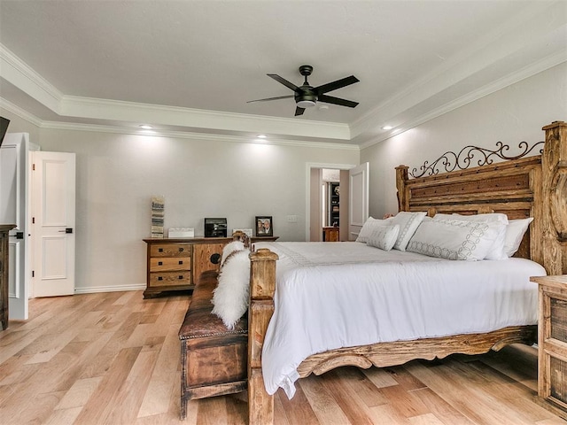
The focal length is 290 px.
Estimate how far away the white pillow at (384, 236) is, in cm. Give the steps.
Endpoints: (367, 239), (397, 238)
Real span: about 29.9 cm
Span in the image = sqrt((397 - 367)^2 + (239 - 238)^2) = 30 px
Distance = focal length * real span / span in the image = 290 * 29.9 / 30 = 289.0 cm
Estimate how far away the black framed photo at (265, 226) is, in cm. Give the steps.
Endpoints: (264, 216), (264, 236)
Real span: about 34.1 cm
Span in the image = 236 - 216 = 20 px
Distance = focal length * real span / span in the image = 290 * 34.1 / 20 = 494.4 cm
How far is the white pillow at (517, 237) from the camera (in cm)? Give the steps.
Endpoints: (528, 217), (508, 257)
Real span: about 35.4 cm
Span in the image = sqrt((528 - 508)^2 + (257 - 217)^2) = 45 px
Distance = focal length * real span / span in the image = 290 * 35.4 / 45 = 228.1 cm
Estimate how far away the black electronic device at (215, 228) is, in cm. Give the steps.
Endpoints: (204, 227), (227, 227)
Real span: about 36.3 cm
Span in the image = 227 - 204 = 23 px
Distance = focal length * real span / span in the image = 290 * 36.3 / 23 = 457.7 cm
